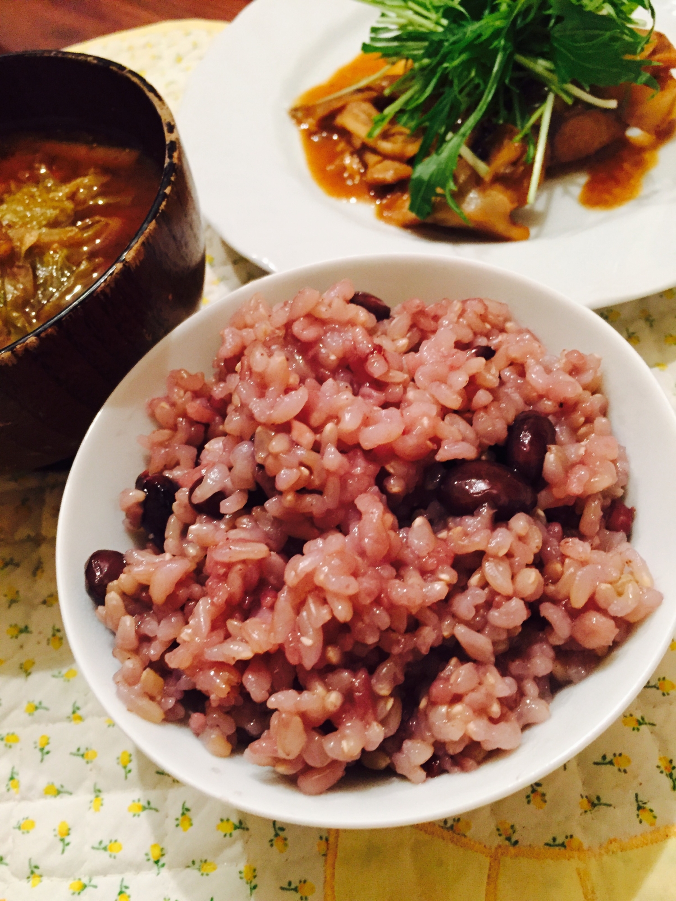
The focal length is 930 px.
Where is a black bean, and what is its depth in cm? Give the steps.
Pixel: (486, 490)
Edges: (440, 484), (536, 494)
Apparent size = √((536 - 440)² + (494 - 484)²) = 97 px
True size ≈ 1.7 cm
Depth = focal length × true size / apparent size = 930 × 1.7 / 97 = 16.3 cm
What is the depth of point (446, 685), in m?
0.16
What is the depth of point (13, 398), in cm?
17.9
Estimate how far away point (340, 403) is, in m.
0.17
